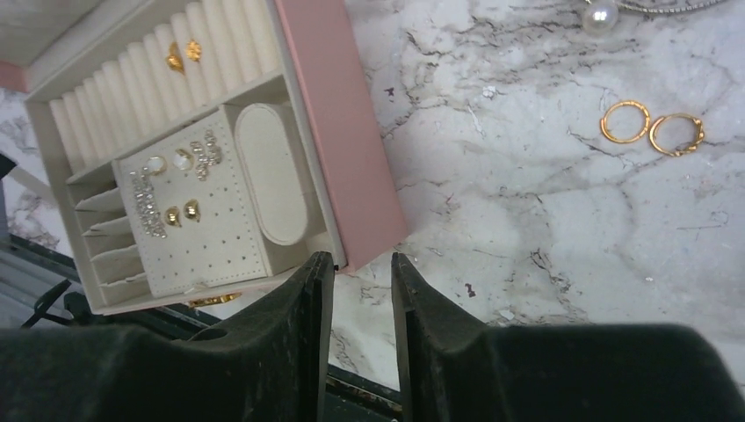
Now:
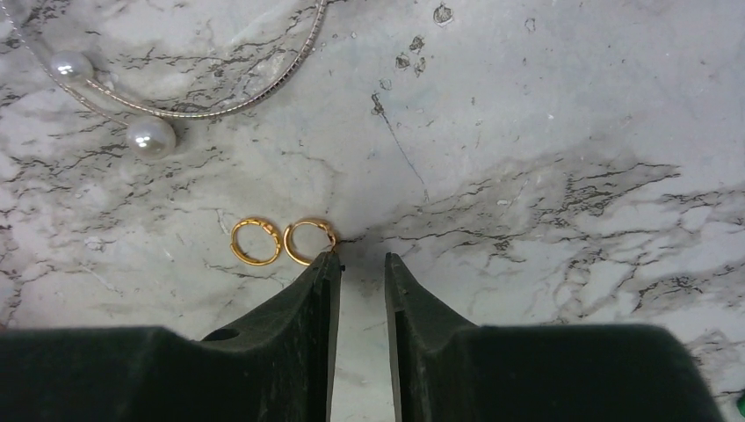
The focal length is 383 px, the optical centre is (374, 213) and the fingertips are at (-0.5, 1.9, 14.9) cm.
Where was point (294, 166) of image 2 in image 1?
[696, 68]
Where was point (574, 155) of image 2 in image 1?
out of view
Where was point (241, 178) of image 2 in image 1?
[641, 68]
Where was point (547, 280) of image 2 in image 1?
out of view
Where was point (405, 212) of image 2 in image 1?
out of view
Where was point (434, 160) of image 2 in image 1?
out of view
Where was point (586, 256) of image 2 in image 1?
out of view
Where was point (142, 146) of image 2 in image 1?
[596, 19]
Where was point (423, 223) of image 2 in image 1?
out of view
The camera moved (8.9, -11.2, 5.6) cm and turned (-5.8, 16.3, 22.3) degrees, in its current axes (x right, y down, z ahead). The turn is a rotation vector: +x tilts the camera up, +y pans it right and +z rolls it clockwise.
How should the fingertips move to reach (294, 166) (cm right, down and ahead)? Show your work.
Same point in image 1: (696, 68)
Lens distortion: small
Corrected for the turn = (696, 68) rotated by (5.8, -16.3, -22.3) degrees = (483, -34)
Parallax in y = -34 - 166 = -200 px
Pixels from centre = -34 - 213 = -247 px
Depth = (focal length × move down - pixels from centre × move ahead) / parallax = (383 × (-11.2) - (-247) × 5.6) / (-200) = (-4289.6 - (-1383.2)) / (-200) = -2906.4 / (-200) = 14.5 cm
Right of the camera = (x - centre x) × depth / focal length = (294 - 374) × 14.5 / 383 = -3.0 cm
Down from the camera = (y - centre y) × depth / focal length = (166 - 213) × 14.5 / 383 = -1.8 cm
Offset = (right, down, depth) - fingertips = (-3.0, -1.8, 14.5) - (-0.5, 1.9, 14.9) = (-2.5, -3.7, -0.4) cm
Between the fingers? no
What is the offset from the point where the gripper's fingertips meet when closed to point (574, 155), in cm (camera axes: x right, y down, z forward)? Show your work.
Same point in image 1: out of view, so can't triangulate
Estimated depth ≈ 13.6 cm
Right of the camera = (x - centre x) × depth / focal length = (574 - 374) × 13.6 / 383 = 7.1 cm
Down from the camera = (y - centre y) × depth / focal length = (155 - 213) × 13.6 / 383 = -2.1 cm
Offset = (right, down, depth) - fingertips = (7.1, -2.1, 13.6) - (-0.5, 1.9, 14.9) = (7.6, -4.0, -1.3) cm
Between the fingers? no
